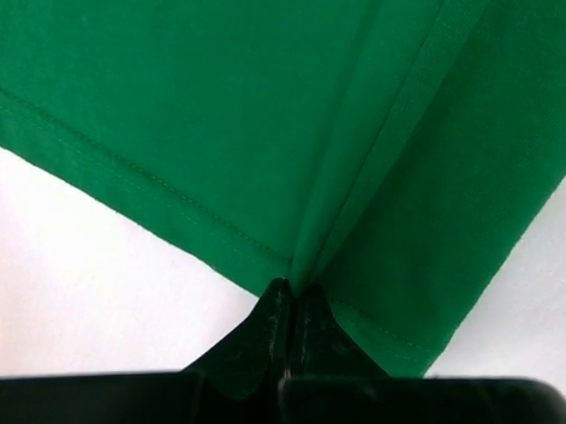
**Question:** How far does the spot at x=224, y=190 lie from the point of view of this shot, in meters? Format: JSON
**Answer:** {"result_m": 0.157}

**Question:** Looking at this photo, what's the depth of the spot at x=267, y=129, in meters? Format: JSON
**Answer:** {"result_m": 0.142}

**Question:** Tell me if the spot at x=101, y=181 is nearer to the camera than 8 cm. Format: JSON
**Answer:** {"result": false}

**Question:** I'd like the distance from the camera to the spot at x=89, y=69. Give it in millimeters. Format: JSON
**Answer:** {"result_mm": 154}

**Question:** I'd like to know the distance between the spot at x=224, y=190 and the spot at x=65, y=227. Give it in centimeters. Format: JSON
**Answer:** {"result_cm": 7.2}

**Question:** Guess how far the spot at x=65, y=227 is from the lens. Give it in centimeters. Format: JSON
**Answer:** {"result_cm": 18.6}

